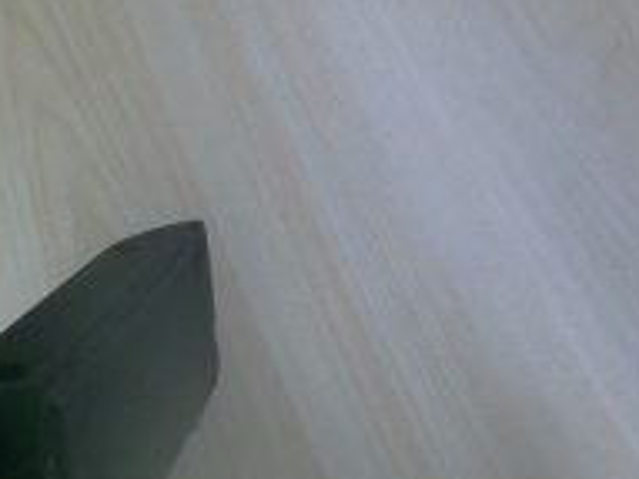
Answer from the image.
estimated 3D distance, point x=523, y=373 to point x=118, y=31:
18 centimeters.
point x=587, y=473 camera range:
20 centimeters.
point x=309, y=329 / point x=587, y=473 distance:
9 centimeters.
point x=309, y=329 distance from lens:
22 centimeters.
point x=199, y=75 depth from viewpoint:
25 centimeters.
